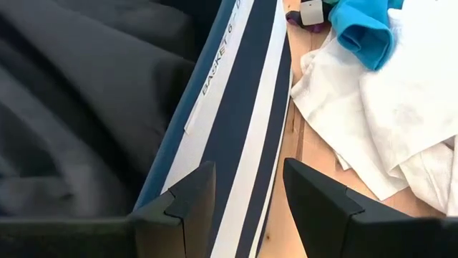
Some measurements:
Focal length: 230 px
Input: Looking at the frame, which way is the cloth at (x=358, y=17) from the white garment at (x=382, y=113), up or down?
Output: up
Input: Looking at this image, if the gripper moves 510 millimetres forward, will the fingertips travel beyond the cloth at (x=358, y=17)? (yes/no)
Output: yes
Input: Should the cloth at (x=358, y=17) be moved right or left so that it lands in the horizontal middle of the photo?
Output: left
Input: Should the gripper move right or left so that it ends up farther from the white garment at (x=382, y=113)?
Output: left
